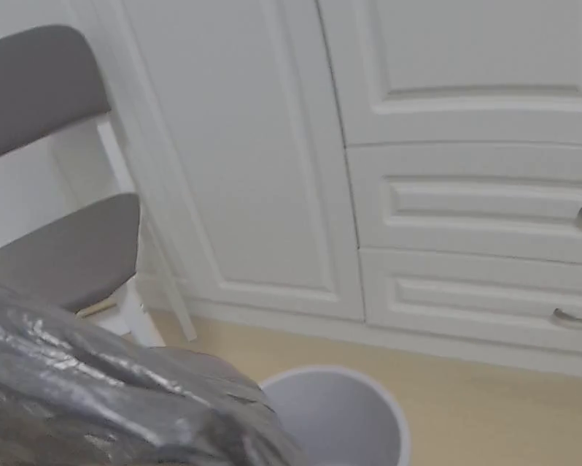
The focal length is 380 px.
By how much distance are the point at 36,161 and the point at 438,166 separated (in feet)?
3.061

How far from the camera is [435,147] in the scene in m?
0.532

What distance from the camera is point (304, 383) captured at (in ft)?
1.592

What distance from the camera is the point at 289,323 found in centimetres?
86.6

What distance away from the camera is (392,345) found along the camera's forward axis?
2.532 feet

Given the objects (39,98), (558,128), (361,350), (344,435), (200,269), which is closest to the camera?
(558,128)

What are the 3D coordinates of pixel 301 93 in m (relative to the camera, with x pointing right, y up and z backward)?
(0.018, 0.211, -0.568)

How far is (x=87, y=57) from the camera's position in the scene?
2.030 feet

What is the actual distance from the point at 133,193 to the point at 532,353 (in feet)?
2.692

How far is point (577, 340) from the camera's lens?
57.3cm

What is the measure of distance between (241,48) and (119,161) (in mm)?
329

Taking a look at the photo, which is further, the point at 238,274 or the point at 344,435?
the point at 238,274

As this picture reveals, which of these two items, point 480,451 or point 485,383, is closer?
point 480,451

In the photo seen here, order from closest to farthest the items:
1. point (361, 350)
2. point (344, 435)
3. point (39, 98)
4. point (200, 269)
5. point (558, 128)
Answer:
point (558, 128)
point (344, 435)
point (39, 98)
point (361, 350)
point (200, 269)

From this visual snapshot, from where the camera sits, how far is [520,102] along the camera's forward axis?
453 millimetres

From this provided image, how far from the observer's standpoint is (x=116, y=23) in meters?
0.607

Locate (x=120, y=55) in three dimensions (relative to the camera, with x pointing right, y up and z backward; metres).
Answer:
(-0.305, 0.340, -0.643)

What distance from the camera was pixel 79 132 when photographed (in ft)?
2.589

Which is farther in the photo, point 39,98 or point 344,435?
point 39,98

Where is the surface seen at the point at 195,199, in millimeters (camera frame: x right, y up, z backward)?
(-196, 73, -769)

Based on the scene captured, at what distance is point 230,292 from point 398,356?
415mm

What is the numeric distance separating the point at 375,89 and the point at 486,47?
0.156 m

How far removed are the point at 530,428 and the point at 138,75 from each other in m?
0.946
